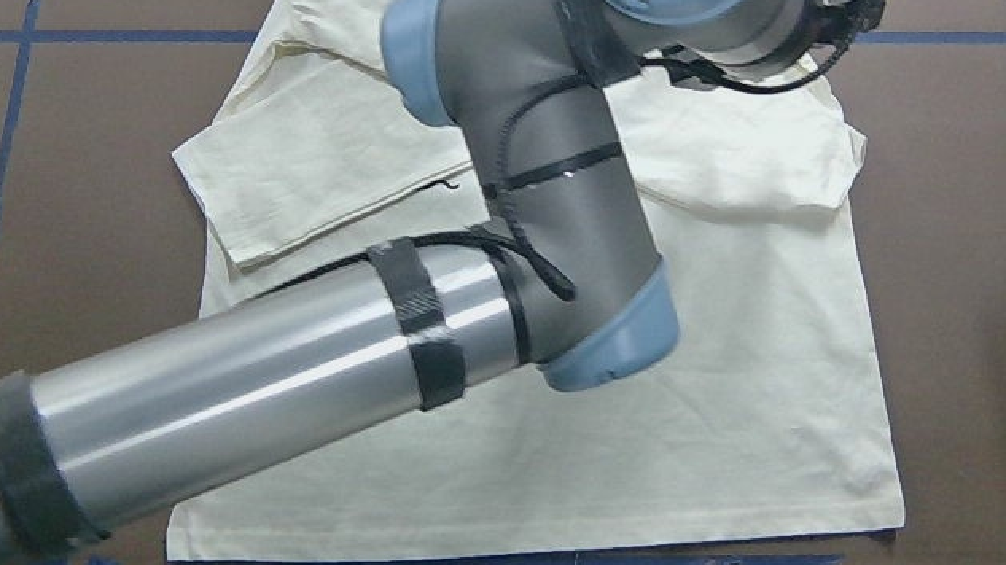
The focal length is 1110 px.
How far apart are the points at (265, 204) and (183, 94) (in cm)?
12.3
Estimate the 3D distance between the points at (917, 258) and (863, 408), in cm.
12.3
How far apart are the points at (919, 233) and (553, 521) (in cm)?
34.7
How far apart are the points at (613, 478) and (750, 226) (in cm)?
21.0
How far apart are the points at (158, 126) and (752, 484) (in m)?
0.52
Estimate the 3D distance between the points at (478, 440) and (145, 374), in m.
0.35
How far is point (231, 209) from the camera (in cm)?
83.3
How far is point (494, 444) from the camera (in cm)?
78.3
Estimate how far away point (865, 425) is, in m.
0.79
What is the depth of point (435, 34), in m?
0.54
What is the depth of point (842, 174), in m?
0.85
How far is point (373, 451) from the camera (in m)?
0.78
